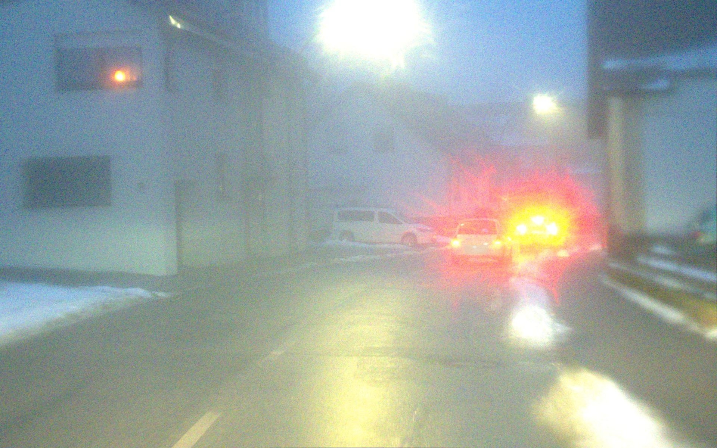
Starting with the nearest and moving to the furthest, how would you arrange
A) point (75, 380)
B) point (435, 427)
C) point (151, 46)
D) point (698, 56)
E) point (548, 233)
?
point (435, 427) < point (75, 380) < point (151, 46) < point (698, 56) < point (548, 233)

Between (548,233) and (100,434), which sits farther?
(548,233)

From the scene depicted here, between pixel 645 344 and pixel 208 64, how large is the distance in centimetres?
1980

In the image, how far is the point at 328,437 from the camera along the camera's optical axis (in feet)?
28.0

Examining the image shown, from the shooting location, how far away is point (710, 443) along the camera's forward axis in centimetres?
792

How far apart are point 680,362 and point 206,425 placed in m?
5.17

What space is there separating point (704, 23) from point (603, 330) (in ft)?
59.9

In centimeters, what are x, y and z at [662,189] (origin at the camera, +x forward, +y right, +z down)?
(3072, 735, -72)

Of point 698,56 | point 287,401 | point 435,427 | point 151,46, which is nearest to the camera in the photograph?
point 435,427

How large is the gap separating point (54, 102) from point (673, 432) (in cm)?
2261

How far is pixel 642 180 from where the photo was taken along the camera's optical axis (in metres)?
30.8

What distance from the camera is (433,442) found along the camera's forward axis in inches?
335

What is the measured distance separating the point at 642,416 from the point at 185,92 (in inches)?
877

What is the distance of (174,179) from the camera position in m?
28.5

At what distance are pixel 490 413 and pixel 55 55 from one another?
21.1 meters

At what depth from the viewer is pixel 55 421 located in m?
9.09

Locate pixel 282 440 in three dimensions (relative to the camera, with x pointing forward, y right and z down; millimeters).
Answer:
(8385, -480, 1437)

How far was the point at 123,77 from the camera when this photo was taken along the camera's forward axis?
2869cm

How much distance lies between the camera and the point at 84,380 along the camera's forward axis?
1114cm

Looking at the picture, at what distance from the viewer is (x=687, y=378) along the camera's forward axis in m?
11.2

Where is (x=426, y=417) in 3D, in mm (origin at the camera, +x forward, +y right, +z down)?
(9489, 522, 1461)

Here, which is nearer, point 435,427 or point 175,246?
point 435,427

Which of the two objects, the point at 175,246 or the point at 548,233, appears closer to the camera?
the point at 175,246
